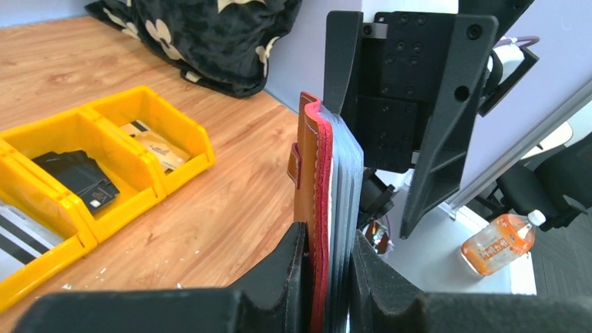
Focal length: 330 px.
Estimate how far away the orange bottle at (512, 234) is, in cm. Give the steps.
Real span ≈ 20.1 cm
Edges: (468, 264), (543, 214)
Apparent span = √((543 - 468)² + (264 - 214)²) = 90 px
Distance = focal length · real span / apparent span = 330 · 20.1 / 90 = 73.7 cm
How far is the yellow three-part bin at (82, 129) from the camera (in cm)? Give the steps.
Real span ≈ 18.8 cm
Edges: (35, 123), (112, 234)
Apparent span = √((112 - 35)² + (234 - 123)²) = 135 px
Distance = focal length · real span / apparent span = 330 · 18.8 / 135 = 46.0 cm
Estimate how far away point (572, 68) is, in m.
0.680
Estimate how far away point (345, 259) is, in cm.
10.4
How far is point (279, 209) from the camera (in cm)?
65.7
